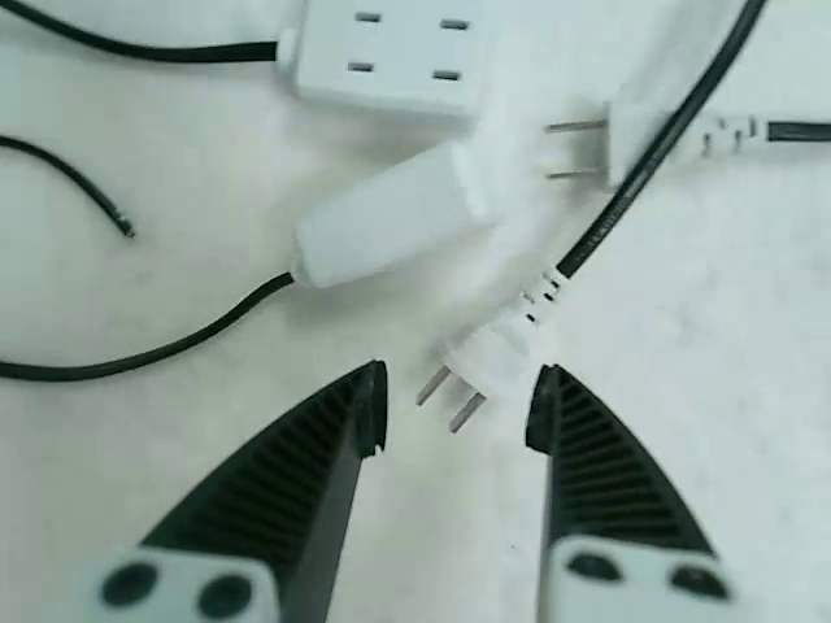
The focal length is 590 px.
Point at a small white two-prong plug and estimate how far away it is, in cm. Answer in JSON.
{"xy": [495, 353], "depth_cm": 16.5}
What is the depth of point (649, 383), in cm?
16.7
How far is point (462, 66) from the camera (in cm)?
15.7
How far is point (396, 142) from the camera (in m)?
0.17
